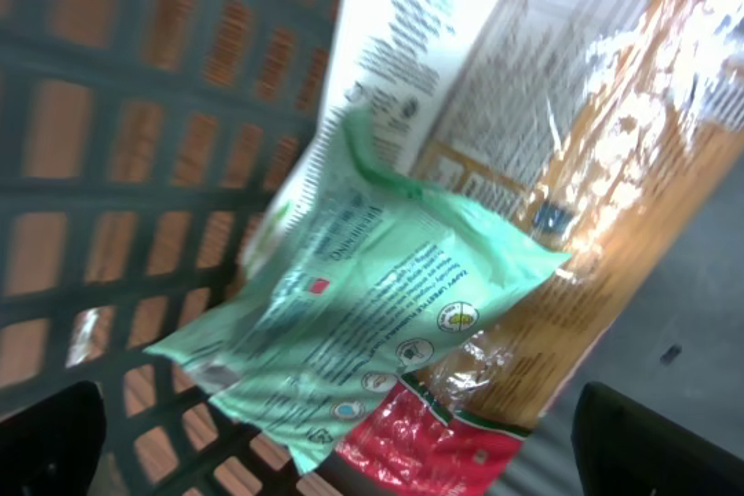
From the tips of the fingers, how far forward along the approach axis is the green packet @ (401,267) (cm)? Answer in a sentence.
In the gripper's forward direction, the gap from the tips to the green packet measures 4.9 centimetres.

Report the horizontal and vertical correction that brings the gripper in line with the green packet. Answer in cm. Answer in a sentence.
To aim the arm at the green packet, jog it 2.2 centimetres right and 0.7 centimetres up.

